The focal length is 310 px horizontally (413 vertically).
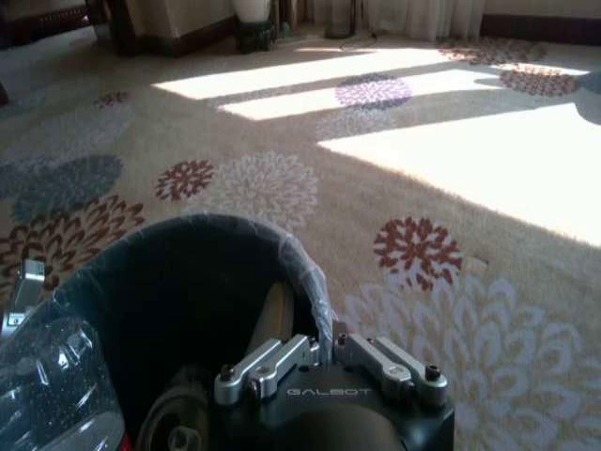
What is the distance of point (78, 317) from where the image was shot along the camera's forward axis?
212 mm

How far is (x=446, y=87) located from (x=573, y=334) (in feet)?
3.462

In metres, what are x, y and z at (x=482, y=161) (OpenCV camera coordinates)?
(0.585, -0.175, 1.016)

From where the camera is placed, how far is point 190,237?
236mm

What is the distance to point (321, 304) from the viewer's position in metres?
0.184

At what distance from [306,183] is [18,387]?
877mm

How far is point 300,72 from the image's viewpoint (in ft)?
5.671

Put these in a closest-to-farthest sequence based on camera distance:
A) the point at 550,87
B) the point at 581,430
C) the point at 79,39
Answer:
the point at 581,430 → the point at 550,87 → the point at 79,39

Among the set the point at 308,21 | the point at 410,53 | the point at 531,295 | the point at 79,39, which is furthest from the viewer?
the point at 79,39

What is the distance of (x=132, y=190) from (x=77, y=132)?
0.659 meters

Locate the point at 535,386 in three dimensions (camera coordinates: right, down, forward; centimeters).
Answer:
(41.1, 20.7, 54.8)

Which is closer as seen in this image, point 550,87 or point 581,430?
point 581,430

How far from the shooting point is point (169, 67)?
204.0cm

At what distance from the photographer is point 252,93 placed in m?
1.589

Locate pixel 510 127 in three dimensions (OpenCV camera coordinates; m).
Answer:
(0.762, -0.291, 1.140)

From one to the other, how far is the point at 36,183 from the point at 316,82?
1.269 metres

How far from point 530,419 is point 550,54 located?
5.463ft

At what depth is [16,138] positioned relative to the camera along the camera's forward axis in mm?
1478

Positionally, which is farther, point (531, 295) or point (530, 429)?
point (531, 295)

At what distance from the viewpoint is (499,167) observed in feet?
3.219

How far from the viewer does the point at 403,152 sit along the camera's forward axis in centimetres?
109.5

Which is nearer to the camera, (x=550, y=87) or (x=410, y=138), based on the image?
(x=410, y=138)

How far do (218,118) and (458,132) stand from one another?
1.021m
